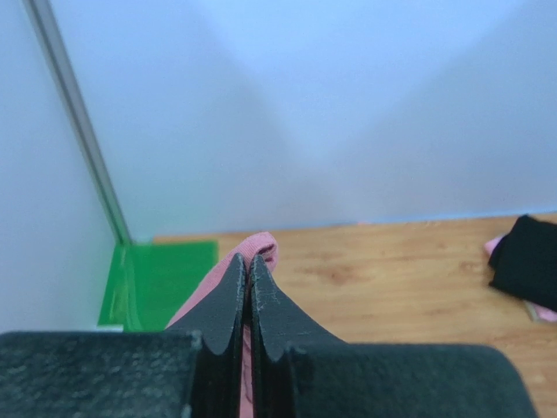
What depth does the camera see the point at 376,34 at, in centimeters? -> Somewhere near 65.4 cm.
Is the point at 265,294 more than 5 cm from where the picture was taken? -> Yes.
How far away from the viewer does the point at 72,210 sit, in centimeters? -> Maybe 65.3 cm.
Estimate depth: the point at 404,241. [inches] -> Somewhere near 37.2 in.
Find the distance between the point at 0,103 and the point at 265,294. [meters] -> Just about 0.525 m.
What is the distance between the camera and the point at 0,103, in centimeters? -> Approximately 45.3 cm.
